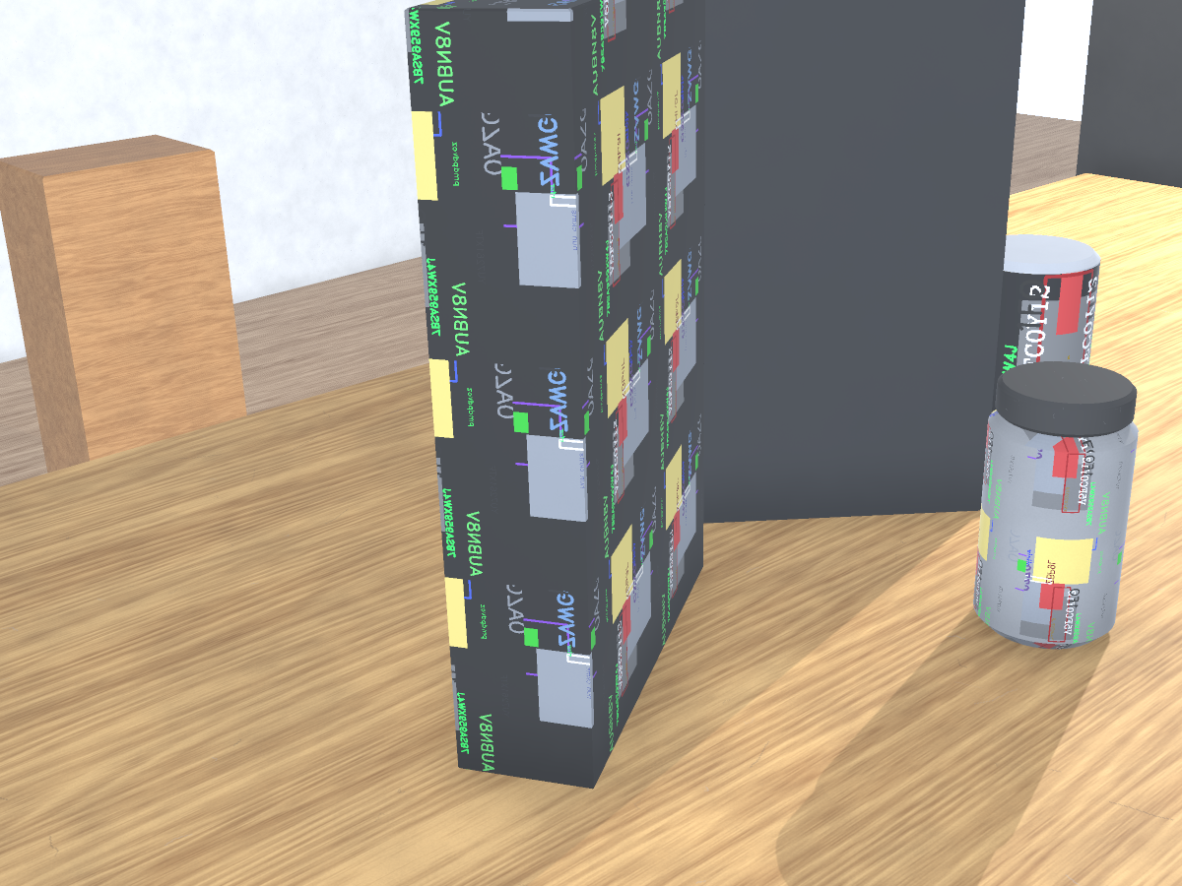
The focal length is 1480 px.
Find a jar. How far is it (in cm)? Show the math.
Pixel: (1055, 503)
Endpoints: (1038, 646), (1070, 363)
Size in pixels = √((1070 - 1038)² + (646 - 363)²) = 285 px
Physical size ≈ 12.5 cm
Depth = focal length · physical size / size in pixels = 1480 · 12.5 / 285 = 64.9 cm
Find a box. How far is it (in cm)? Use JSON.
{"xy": [561, 357], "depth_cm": 50.0}
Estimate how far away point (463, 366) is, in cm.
51.2
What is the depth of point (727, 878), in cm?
51.5
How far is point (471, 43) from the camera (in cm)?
46.8
